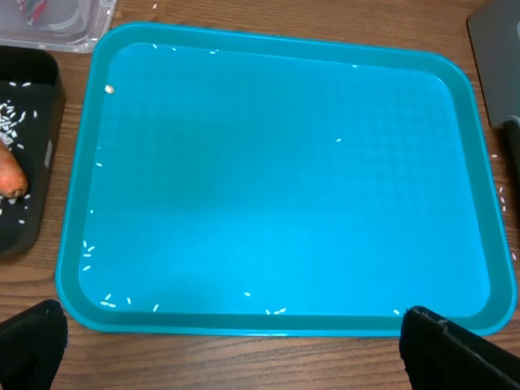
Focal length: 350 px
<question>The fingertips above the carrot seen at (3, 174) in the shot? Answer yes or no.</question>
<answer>No.</answer>
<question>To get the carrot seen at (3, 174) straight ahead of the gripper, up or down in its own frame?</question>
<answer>Down.</answer>
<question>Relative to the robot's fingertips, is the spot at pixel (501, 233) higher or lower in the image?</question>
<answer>Higher.</answer>
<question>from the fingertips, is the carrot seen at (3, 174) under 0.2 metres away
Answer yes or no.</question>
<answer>No.</answer>
